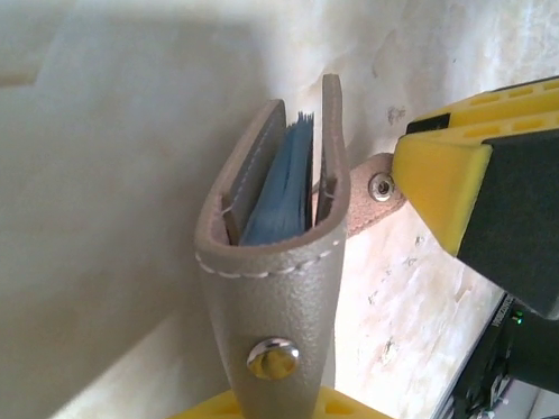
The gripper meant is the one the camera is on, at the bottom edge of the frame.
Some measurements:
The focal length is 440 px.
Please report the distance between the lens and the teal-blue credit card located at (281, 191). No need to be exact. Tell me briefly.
8 cm from the camera.
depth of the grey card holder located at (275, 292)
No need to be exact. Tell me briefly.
Maybe 5 cm.
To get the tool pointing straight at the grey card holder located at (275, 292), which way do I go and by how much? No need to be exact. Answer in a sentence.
You'd go 0 cm to the left and 4 cm up.
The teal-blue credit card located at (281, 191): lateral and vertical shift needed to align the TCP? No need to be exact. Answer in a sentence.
Shift it 0 cm to the left and 5 cm up.
